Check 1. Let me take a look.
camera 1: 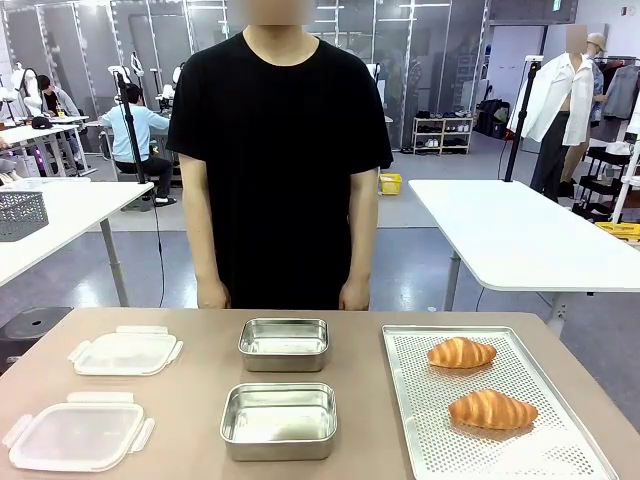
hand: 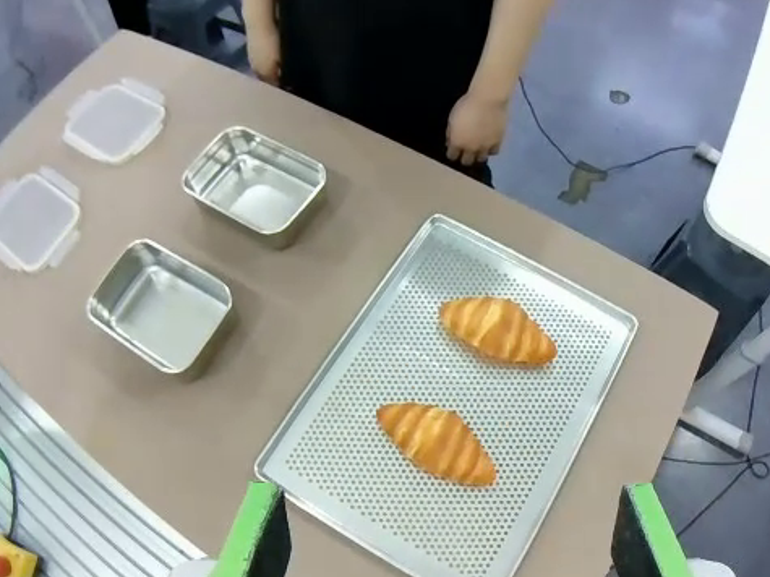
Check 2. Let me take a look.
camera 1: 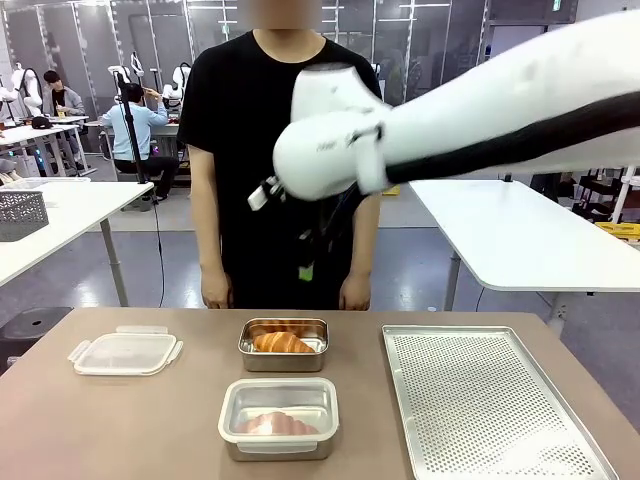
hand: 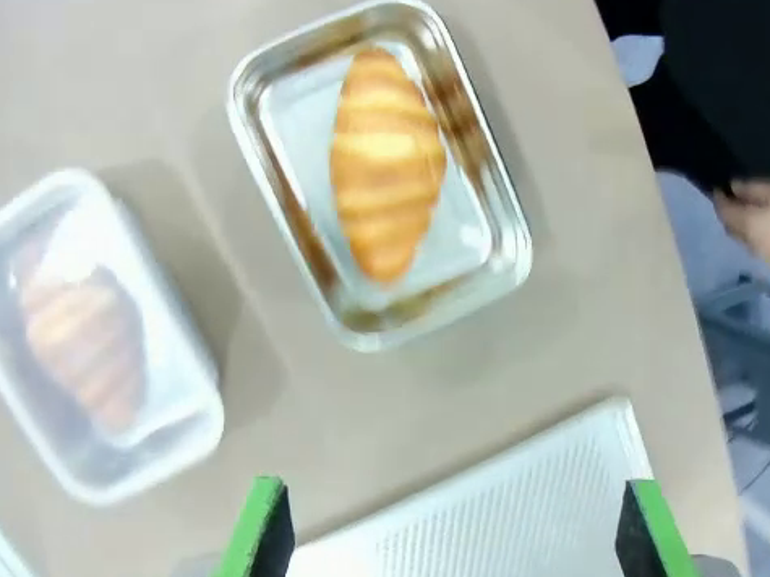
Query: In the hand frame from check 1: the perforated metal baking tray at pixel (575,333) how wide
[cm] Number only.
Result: 30.9
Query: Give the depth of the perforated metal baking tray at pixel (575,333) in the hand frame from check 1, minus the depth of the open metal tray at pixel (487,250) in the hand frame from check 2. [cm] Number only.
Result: 33.7
